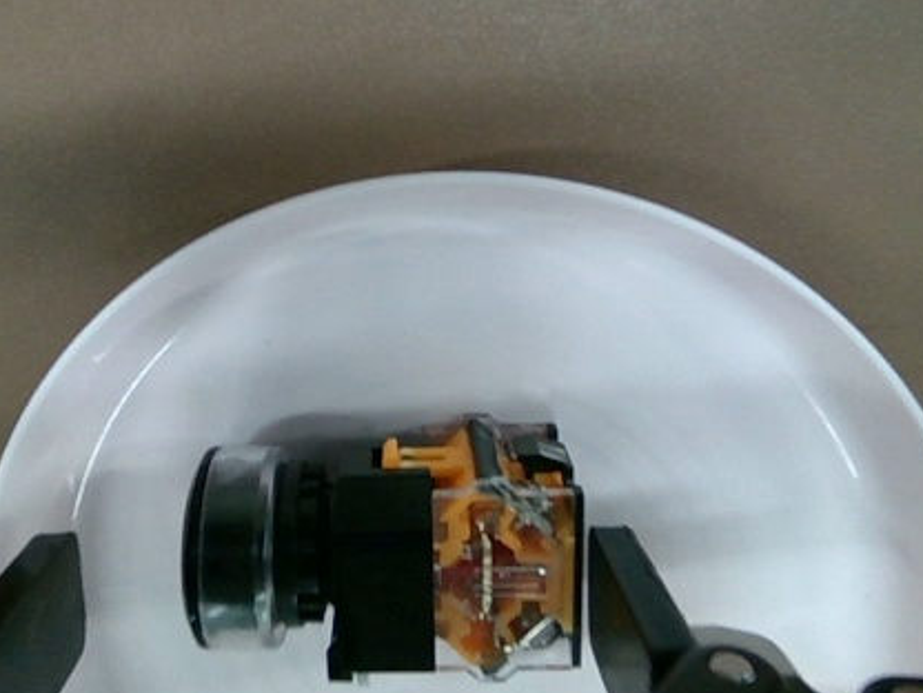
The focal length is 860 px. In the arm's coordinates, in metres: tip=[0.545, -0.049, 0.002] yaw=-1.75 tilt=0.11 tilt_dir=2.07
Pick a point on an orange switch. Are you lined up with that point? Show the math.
Orange switch: at (387, 574)
Spot straight below the gripper: (334, 545)
Gap right in the picture ≈ 0.012 m
Gap up in the picture ≈ 0.006 m (measured in the arm's xy plane; from this camera angle, the point appears below the landing spot)
Picture right, in the arm's axes = (cos(yaw), sin(yaw)) = (cos(-1.75), sin(-1.75)) = (-0.178, -0.984)
Picture up, in the arm's axes = (-sin(yaw), cos(yaw)) = (0.984, -0.178)
Move = gap right × picture right + gap up × picture up = 0.012 × (-0.178, -0.984) + 0.006 × (0.984, -0.178) = (0.004, -0.013) m
Goal = tip + move = (0.545, -0.049) + (0.004, -0.013) = (0.549, -0.062) m
Length of the move = √(0.004² + (-0.013)²) = 0.014 m
Lined up (within 0.02 m)? 0.014 < 0.02, so yes
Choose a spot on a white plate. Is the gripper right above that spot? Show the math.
White plate: at (564, 296)
Spot straight below the gripper: (334, 545)
Gap right in the picture ≈ 0.043 m
Gap up in the picture ≈ 0.048 m
Picture right, in the arm's axes = (cos(yaw), sin(yaw)) = (cos(-1.75), sin(-1.75)) = (-0.178, -0.984)
Picture up, in the arm's axes = (-sin(yaw), cos(yaw)) = (0.984, -0.178)
Move = gap right × picture right + gap up × picture up = 0.043 × (-0.178, -0.984) + 0.048 × (0.984, -0.178) = (0.040, -0.051) m
Goal = tip + move = (0.545, -0.049) + (0.040, -0.051) = (0.585, -0.100) m
Length of the move = √(0.040² + (-0.051)²) = 0.065 m
Lined up (within 0.02 m)? 0.065 ≥ 0.02, so no
